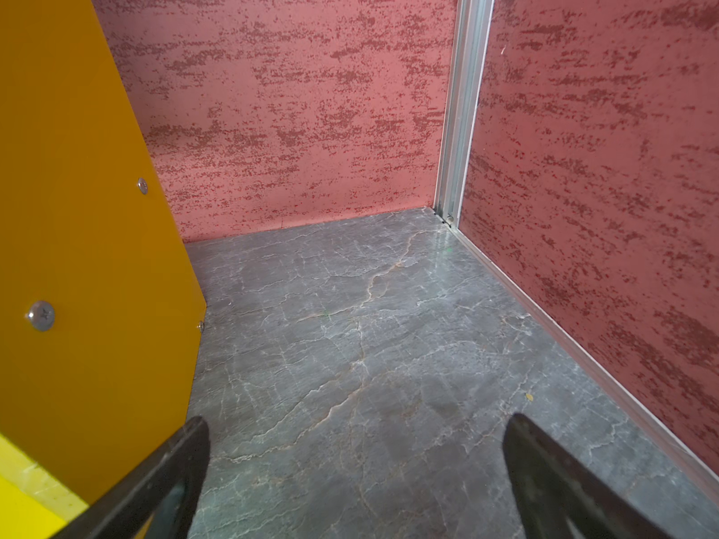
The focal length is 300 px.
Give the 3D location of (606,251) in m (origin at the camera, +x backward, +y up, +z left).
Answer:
(-0.290, 0.016, -0.231)

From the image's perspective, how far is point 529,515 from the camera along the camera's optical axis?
8.5 centimetres

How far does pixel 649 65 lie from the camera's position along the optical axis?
234mm

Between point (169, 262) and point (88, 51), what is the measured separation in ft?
0.42

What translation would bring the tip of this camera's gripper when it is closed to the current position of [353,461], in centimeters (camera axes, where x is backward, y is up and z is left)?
(-10.6, -6.9, 0.0)

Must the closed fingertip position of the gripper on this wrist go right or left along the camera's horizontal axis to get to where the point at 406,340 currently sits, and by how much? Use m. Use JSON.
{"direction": "right", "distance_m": 0.045}

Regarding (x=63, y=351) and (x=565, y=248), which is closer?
(x=63, y=351)

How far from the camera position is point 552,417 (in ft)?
0.73

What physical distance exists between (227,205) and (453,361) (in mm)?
360

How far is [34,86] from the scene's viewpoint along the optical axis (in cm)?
12.3

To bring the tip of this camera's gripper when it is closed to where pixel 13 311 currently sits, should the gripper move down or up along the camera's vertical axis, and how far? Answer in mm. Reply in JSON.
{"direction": "up", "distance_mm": 34}

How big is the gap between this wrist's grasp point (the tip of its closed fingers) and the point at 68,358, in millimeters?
123

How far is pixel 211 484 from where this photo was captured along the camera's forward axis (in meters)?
0.19

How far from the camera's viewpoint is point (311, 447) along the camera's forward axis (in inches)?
8.20

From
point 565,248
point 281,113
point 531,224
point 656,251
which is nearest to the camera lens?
point 656,251

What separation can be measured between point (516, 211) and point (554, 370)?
0.19m

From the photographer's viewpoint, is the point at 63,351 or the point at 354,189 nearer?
the point at 63,351

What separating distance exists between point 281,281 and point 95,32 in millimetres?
237

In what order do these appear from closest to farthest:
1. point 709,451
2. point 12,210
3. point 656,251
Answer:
point 12,210 < point 709,451 < point 656,251

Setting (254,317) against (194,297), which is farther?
(254,317)

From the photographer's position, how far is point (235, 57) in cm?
34.5

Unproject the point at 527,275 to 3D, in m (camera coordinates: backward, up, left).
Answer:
(-0.378, -0.006, -0.206)

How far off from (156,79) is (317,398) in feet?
1.23

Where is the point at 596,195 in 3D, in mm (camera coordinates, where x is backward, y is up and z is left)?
(-290, 65, -222)

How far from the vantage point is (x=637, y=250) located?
0.27 m

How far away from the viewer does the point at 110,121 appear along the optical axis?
0.583ft

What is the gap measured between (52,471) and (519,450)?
0.16 m
